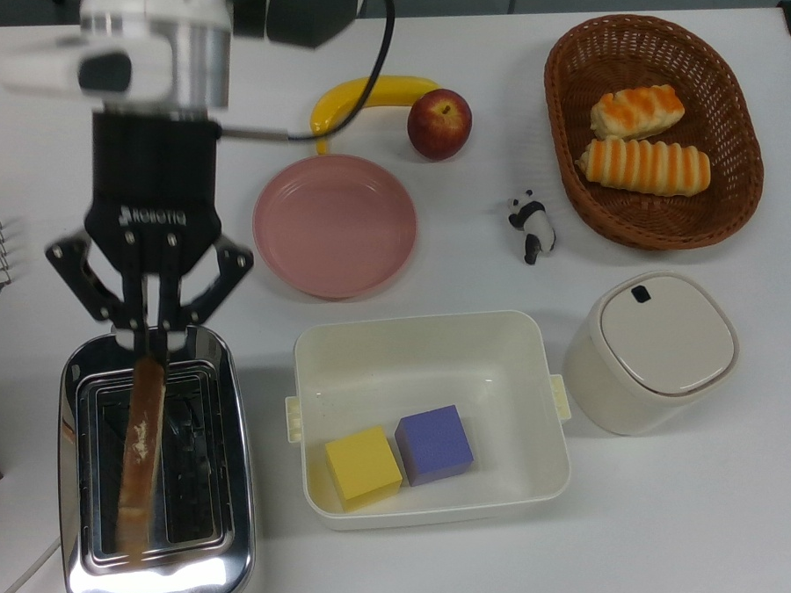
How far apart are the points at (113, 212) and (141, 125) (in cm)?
6.3
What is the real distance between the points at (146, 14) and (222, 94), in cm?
6.3
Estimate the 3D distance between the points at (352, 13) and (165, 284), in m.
0.232
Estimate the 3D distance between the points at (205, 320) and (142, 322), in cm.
4.3
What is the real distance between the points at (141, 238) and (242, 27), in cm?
16.9
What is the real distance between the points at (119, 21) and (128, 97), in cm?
4.2
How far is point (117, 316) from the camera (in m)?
0.504
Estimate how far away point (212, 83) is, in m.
0.458
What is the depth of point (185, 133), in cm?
45.9
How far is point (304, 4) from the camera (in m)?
0.519
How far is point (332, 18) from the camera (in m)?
0.534
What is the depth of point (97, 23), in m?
0.439
